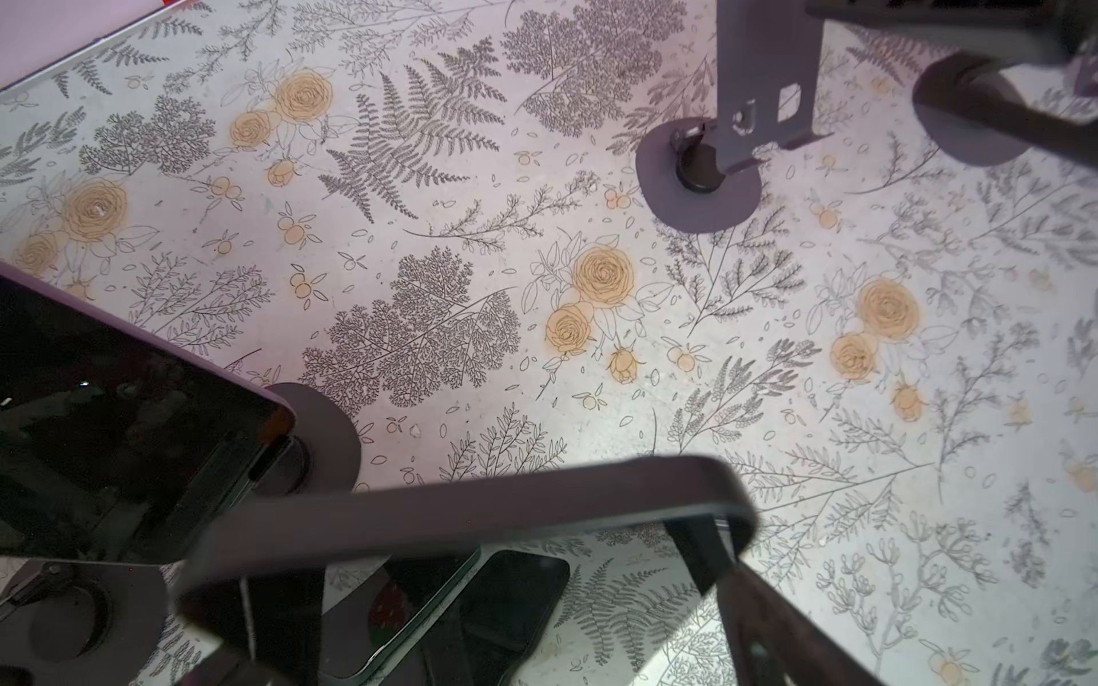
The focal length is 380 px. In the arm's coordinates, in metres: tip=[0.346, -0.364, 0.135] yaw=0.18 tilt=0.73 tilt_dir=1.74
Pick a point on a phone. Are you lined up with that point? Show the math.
Phone: at (139, 439)
Going straight down, the gripper lands at: (528, 519)
Offset right in the picture ≈ -0.129 m
Offset up in the picture ≈ 0.035 m
Picture right, in the arm's axes = (cos(yaw), sin(yaw)) = (cos(0.18), sin(0.18)) = (0.984, 0.179)
Picture up, in the arm's axes = (-sin(yaw), cos(yaw)) = (-0.179, 0.984)
Move = offset right * picture right + offset up * picture up = -0.129 * (0.984, 0.179) + 0.035 * (-0.179, 0.984) = (-0.133, 0.011) m
New position = tip + move = (0.346, -0.364) + (-0.133, 0.011) = (0.213, -0.353) m
Length of the move = sqrt((-0.133)^2 + 0.011^2) = 0.133 m
Lined up (within 0.02 m)? 0.133 >= 0.02, so no
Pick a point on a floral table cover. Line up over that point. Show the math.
Floral table cover: at (337, 187)
Going straight down, the gripper lands at: (528, 519)
Offset right in the picture ≈ -0.126 m
Offset up in the picture ≈ 0.194 m
Picture right, in the arm's axes = (cos(yaw), sin(yaw)) = (cos(0.18), sin(0.18)) = (0.984, 0.179)
Picture up, in the arm's axes = (-sin(yaw), cos(yaw)) = (-0.179, 0.984)
Move = offset right * picture right + offset up * picture up = -0.126 * (0.984, 0.179) + 0.194 * (-0.179, 0.984) = (-0.159, 0.168) m
New position = tip + move = (0.346, -0.364) + (-0.159, 0.168) = (0.187, -0.196) m
Length of the move = sqrt((-0.159)^2 + 0.168^2) = 0.231 m
Lined up already (within 0.02 m)? 0.231 >= 0.02, so no
